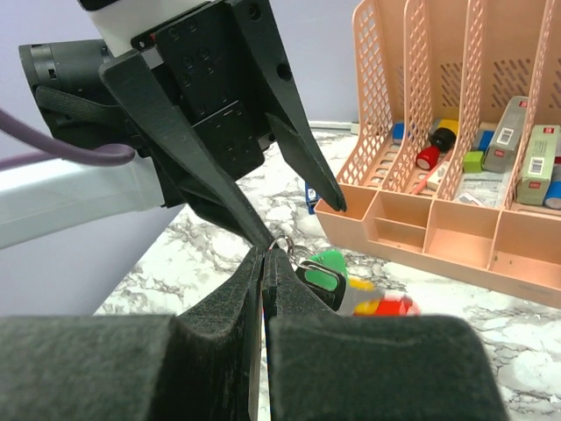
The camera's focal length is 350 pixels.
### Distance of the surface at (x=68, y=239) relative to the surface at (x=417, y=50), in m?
approx. 0.717 m

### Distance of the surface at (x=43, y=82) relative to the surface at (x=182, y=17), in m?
approx. 0.109 m

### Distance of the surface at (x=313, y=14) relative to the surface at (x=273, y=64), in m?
approx. 0.562 m

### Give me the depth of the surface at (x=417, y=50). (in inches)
approx. 21.0 in

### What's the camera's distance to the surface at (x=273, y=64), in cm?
approx. 17.9 cm

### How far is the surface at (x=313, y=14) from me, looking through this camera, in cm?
approx. 65.0 cm

